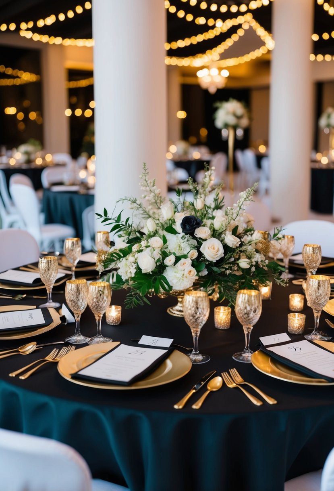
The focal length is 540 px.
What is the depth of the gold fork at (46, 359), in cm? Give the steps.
Edges: (10, 376), (58, 349)
Physical span ~ 16.9 cm
Span in the image = sqrt((58 - 10)**2 + (376 - 349)**2) = 55 px
Depth = focal length * physical span / span in the image = 540 * 16.9 / 55 = 165.9 cm
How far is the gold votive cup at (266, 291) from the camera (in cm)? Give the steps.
Edges: (267, 282), (267, 299)
Physical span ~ 7.5 cm
Span in the image = 299 - 282 = 17 px
Depth = focal length * physical span / span in the image = 540 * 7.5 / 17 = 238.2 cm
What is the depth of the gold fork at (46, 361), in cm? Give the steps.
Edges: (19, 379), (74, 346)
Physical span ~ 19.9 cm
Span in the image = sqrt((74 - 19)**2 + (379 - 346)**2) = 64 px
Depth = focal length * physical span / span in the image = 540 * 19.9 / 64 = 167.9 cm
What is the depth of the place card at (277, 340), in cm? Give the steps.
Edges: (260, 342), (289, 336)
Physical span ~ 9.9 cm
Span in the image = sqrt((289 - 260)**2 + (342 - 336)**2) = 30 px
Depth = focal length * physical span / span in the image = 540 * 9.9 / 30 = 178.2 cm
